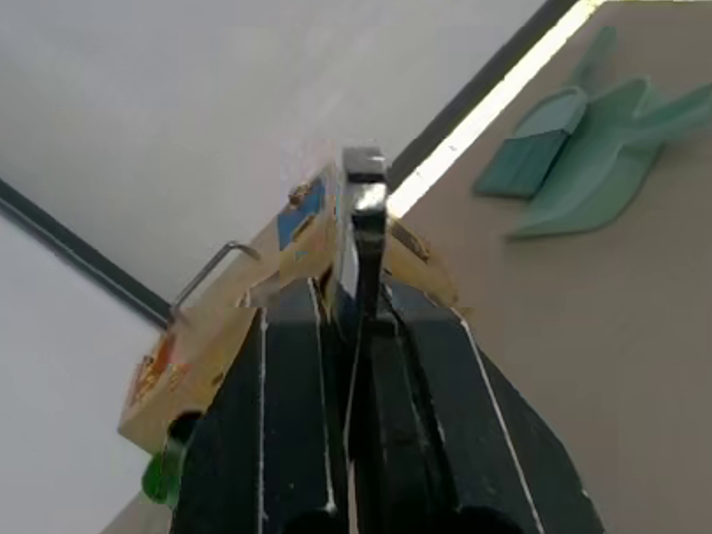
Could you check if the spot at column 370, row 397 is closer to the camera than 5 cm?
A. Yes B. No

B

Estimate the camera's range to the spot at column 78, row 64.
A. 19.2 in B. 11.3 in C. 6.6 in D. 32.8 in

D

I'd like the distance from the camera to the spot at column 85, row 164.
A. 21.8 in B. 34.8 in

B

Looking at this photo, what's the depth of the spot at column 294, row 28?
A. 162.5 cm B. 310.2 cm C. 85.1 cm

C

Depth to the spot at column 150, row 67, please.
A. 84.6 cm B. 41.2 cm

A

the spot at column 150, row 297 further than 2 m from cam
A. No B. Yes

A

